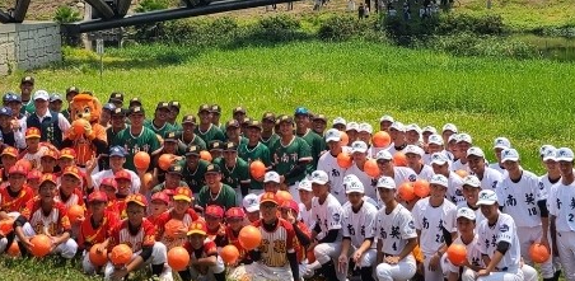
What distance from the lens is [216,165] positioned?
14271 millimetres

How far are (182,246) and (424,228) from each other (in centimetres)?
272

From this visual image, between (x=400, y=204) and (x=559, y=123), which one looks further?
(x=559, y=123)

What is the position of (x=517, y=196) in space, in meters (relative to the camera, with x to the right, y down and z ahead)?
(2.60, 0.63, 13.00)

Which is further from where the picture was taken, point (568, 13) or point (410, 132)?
point (568, 13)

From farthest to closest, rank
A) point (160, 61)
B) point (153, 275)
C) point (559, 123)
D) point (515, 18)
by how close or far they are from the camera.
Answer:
point (515, 18) → point (160, 61) → point (559, 123) → point (153, 275)

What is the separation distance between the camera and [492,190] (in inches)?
521

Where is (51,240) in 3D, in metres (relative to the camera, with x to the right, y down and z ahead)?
(-2.69, 1.15, 12.81)

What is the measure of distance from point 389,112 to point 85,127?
527 inches

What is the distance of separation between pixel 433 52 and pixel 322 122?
28684mm

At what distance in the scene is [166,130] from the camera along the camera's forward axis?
1569 cm

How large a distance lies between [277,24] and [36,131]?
38990mm

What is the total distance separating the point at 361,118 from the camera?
26213mm

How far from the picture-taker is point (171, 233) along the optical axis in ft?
40.4

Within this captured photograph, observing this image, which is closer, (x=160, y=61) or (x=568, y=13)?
(x=160, y=61)

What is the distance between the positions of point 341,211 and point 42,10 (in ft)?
143

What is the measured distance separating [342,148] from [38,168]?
3.94 metres

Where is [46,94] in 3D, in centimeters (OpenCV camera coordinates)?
(-349, -66, 1619)

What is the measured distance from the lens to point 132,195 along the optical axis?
1290 cm

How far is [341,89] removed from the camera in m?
31.3

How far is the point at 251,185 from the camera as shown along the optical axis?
48.2 feet

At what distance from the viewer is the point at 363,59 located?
39.7 meters

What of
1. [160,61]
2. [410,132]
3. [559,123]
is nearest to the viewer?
[410,132]
